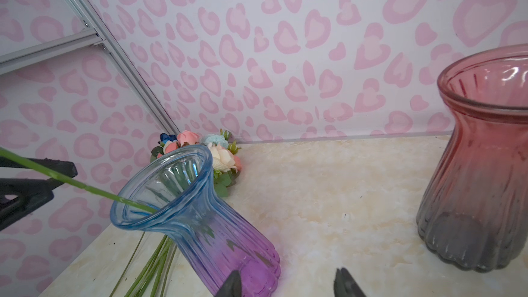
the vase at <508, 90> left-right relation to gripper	right
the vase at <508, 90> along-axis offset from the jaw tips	12 centimeters
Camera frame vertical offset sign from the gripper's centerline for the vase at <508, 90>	up
